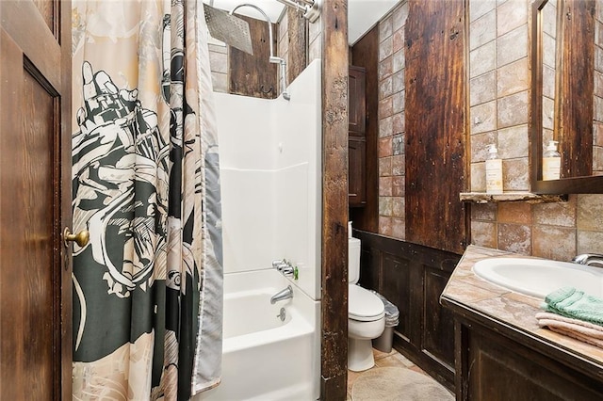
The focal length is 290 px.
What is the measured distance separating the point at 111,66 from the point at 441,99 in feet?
5.85

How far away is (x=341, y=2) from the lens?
5.01ft

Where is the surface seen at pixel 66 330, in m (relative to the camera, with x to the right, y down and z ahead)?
(-0.57, 0.32, 0.71)

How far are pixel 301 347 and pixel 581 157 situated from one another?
4.95 ft

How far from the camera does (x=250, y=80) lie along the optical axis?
2.48m

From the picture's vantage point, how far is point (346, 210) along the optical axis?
1.60 meters

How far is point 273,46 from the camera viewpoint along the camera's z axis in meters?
2.56

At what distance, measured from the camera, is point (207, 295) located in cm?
107

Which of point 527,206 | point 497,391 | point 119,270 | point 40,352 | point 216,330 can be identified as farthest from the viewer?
point 527,206

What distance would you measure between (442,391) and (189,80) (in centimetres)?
217

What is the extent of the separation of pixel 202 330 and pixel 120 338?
261 millimetres

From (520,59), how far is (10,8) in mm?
1858

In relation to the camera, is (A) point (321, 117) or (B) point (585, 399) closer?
(B) point (585, 399)

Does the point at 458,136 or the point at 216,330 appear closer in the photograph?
the point at 216,330

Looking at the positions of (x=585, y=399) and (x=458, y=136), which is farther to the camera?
(x=458, y=136)

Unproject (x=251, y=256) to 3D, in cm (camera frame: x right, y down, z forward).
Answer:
(-39, 43, 224)

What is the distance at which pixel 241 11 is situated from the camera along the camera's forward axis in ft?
7.81

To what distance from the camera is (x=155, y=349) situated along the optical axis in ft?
3.13

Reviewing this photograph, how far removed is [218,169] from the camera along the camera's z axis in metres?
1.10

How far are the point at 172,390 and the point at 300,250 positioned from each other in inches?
37.9

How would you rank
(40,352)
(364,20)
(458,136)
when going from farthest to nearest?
(364,20)
(458,136)
(40,352)

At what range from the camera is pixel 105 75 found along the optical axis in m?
0.89

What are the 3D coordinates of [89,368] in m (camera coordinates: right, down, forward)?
(-0.62, 0.49, 0.85)
